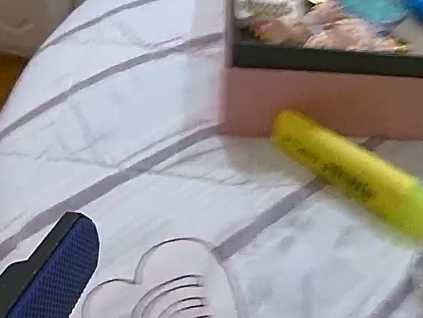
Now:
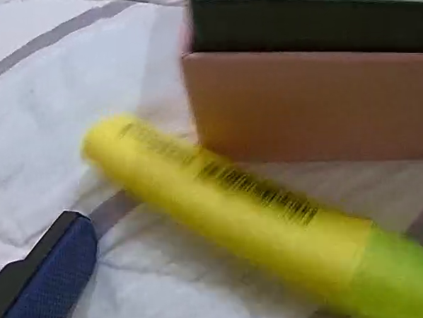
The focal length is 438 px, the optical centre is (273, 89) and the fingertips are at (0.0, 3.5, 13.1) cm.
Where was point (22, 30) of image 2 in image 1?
[99, 61]
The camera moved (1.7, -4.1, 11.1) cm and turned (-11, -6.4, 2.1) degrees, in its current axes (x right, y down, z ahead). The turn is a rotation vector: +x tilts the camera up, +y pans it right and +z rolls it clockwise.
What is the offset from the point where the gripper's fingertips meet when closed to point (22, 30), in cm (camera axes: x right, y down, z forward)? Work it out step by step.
Match in image 1: (99, 61)
Lens distortion: too large to triangulate
Depth ~ 14.5 cm
Right of the camera ~ -9.5 cm
Down from the camera ~ -2.2 cm
From the fingertips = (right, down, depth) - fingertips = (-9.5, -2.2, 14.5) - (0.0, 3.5, 13.1) = (-9.5, -5.7, 1.4) cm
Would the fingertips close on that exact spot? no
